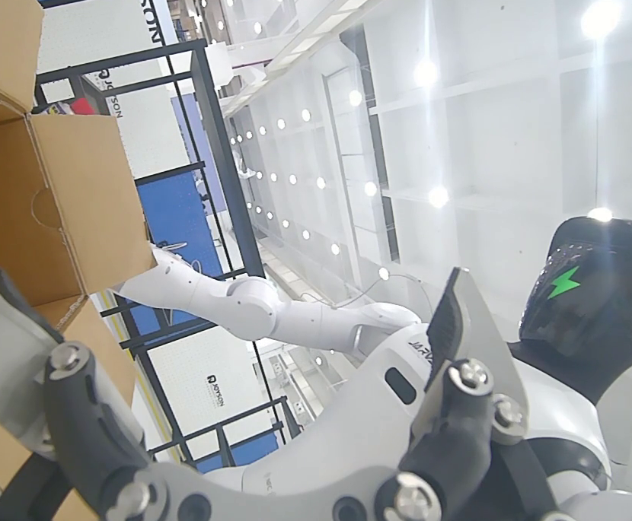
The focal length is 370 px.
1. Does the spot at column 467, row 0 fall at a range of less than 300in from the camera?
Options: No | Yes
Yes
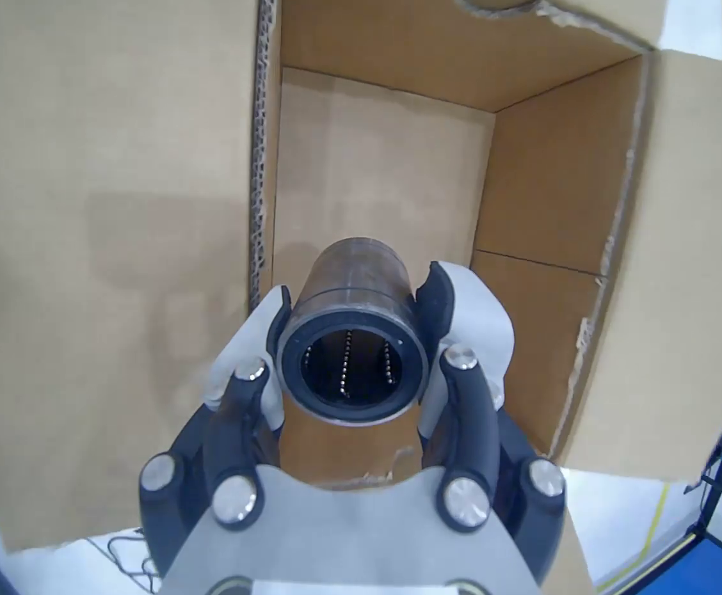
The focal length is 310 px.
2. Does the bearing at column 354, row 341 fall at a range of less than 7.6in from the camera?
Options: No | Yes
Yes
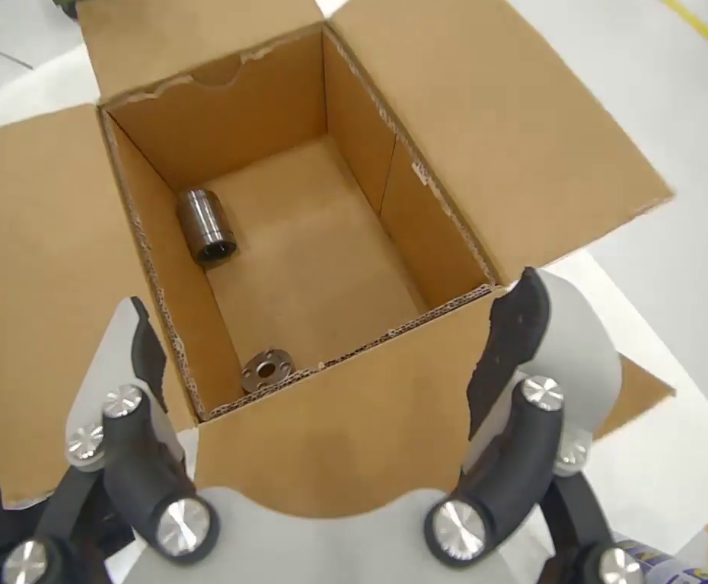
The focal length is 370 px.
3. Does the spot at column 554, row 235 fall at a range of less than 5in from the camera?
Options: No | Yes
No
